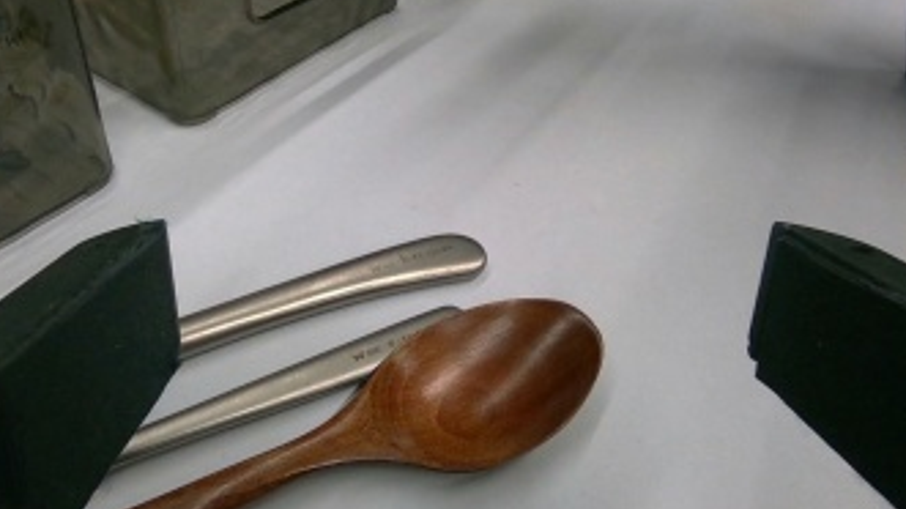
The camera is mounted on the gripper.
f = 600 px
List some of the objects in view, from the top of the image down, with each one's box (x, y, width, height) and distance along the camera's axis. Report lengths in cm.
silver metal utensil: [181, 235, 306, 123]; 19.4 cm
silver metal utensil: [112, 306, 348, 165]; 16.4 cm

